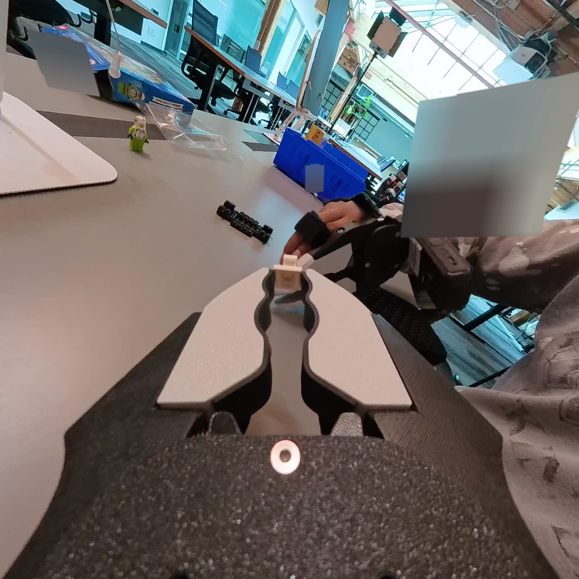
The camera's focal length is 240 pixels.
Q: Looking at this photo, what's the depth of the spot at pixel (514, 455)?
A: Roughly 209 mm from the viewpoint.
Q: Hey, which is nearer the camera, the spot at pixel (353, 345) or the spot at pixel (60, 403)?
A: It looks like the spot at pixel (353, 345) is nearer.
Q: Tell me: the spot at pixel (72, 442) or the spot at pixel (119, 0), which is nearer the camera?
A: Looks like the spot at pixel (72, 442).
